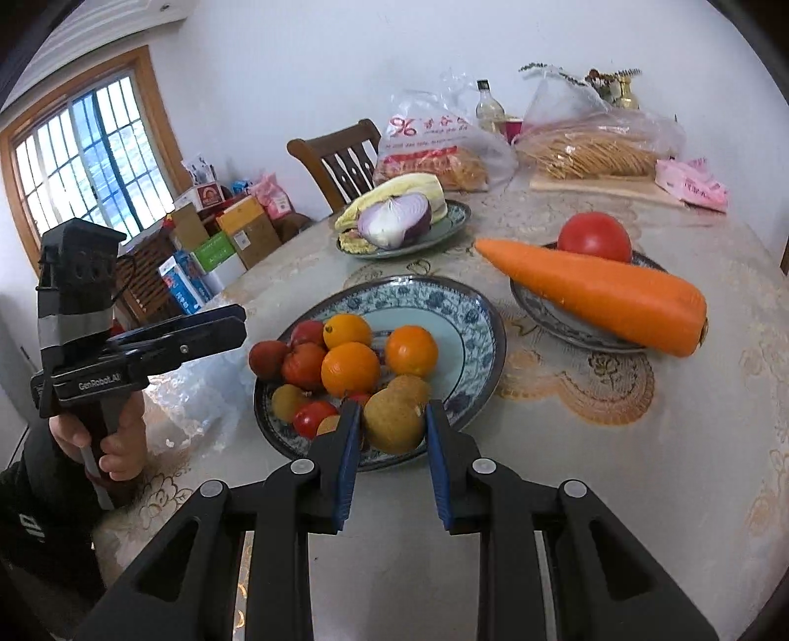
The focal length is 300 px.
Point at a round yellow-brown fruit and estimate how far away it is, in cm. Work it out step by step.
Position in the image: (394, 419)
Edges: (380, 450), (407, 396)
Size in the image = sqrt((407 - 380)**2 + (450 - 396)**2) = 60 px
True size ~ 2.4 cm
Depth = focal length * true size / size in the image = 300 * 2.4 / 60 = 12.0 cm
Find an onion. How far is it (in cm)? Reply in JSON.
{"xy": [394, 222], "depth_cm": 31.1}
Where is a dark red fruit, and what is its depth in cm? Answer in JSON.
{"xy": [268, 357], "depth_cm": 18.5}
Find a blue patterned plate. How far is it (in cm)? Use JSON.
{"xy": [473, 315], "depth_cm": 20.8}
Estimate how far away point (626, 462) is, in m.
0.110
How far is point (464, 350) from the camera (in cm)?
19.2
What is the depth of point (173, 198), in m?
1.595
